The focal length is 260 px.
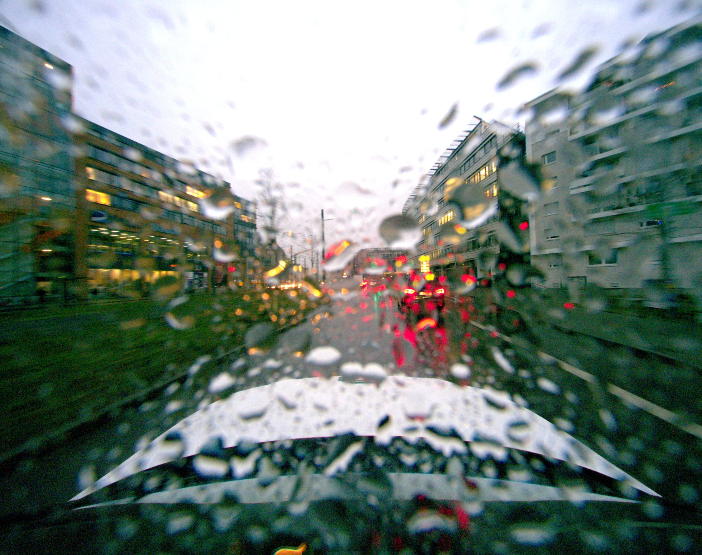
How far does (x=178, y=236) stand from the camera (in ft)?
167

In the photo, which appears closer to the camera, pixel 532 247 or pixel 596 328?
pixel 596 328

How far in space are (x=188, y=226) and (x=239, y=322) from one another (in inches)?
2124

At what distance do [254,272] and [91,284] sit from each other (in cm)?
3083

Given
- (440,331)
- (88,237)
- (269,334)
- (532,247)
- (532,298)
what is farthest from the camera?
(88,237)

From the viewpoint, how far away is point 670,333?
20.5ft

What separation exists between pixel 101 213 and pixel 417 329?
49.5 meters

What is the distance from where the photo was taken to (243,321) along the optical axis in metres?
9.27

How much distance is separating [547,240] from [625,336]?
2799cm

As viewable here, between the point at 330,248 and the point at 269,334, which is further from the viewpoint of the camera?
the point at 330,248

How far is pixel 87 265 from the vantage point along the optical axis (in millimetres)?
36746

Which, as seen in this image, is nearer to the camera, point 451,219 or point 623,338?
point 623,338

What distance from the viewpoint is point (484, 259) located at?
42.3 metres

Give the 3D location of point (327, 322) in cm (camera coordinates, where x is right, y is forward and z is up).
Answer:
(-102, 935, -162)

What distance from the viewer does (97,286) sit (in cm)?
3800

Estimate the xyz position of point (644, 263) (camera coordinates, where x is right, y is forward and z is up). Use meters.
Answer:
(25.81, 23.46, 1.13)

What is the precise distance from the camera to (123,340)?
7046 mm

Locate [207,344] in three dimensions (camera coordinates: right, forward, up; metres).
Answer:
(-3.37, 5.96, -1.52)

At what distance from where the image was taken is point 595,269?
2626 centimetres

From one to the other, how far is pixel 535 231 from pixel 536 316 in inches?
1007

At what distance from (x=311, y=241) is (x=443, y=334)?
46.2 ft

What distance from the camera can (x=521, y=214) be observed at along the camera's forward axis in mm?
34895

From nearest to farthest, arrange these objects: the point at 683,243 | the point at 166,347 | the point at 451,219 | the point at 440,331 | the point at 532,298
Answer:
the point at 166,347, the point at 440,331, the point at 532,298, the point at 683,243, the point at 451,219
